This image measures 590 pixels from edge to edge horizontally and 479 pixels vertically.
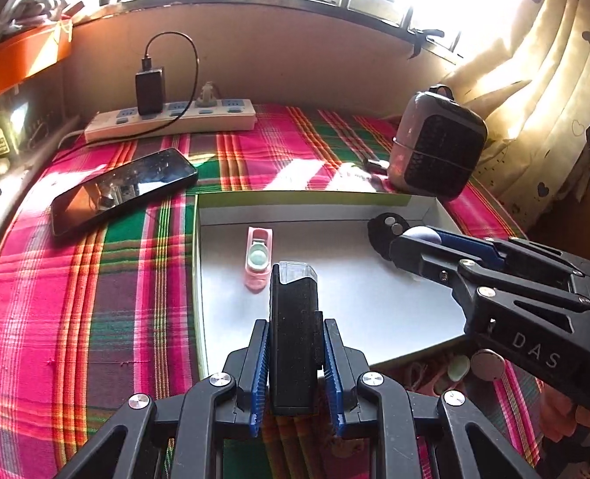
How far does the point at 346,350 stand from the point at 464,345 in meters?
0.164

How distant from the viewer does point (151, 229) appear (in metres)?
0.210

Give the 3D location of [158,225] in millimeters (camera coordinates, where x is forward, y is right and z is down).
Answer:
(214, -118, -14)

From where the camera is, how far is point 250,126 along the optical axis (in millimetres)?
358

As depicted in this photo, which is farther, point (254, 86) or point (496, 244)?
point (254, 86)

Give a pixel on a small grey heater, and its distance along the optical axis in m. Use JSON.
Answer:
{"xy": [437, 154], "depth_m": 0.275}

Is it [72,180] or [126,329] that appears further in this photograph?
[72,180]

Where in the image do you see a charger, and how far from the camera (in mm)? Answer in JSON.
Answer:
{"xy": [150, 92], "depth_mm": 293}

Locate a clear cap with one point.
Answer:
[298,272]

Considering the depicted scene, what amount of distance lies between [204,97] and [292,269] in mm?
341

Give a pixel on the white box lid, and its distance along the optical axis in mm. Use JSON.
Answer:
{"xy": [382, 298], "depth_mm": 204}

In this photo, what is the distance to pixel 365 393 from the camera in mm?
71

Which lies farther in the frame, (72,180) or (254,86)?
(254,86)

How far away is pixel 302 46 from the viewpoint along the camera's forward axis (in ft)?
1.331

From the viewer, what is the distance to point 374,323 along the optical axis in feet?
0.615

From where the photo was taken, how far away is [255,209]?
0.221 metres

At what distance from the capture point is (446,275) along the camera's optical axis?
111 mm

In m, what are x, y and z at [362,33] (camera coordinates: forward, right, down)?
(0.395, 0.127, -0.396)

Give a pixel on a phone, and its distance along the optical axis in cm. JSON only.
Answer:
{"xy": [123, 189], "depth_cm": 22.3}

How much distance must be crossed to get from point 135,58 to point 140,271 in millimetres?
428

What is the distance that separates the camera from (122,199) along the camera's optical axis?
21.3cm

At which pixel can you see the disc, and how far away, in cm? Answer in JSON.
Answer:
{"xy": [384, 227], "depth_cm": 23.2}

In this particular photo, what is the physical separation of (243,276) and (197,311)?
5.7cm
